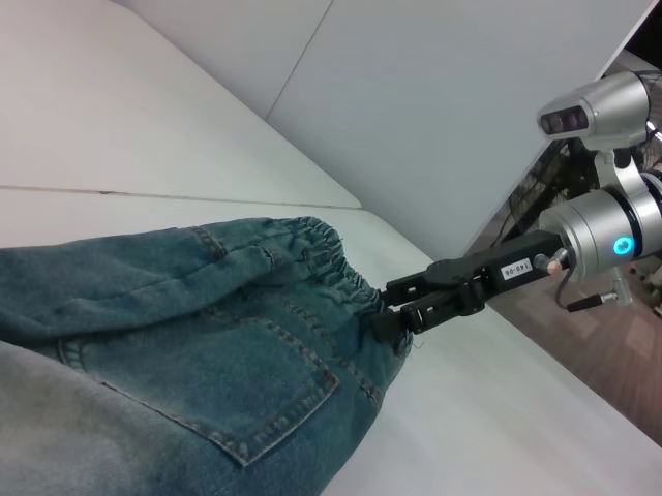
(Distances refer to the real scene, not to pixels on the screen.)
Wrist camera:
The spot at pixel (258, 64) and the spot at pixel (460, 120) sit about 33.4 centimetres from each other.
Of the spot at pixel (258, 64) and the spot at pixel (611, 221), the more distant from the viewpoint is the spot at pixel (258, 64).
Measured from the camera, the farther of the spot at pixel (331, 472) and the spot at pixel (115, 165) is the spot at pixel (115, 165).
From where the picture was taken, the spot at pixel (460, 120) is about 86.0 centimetres away.
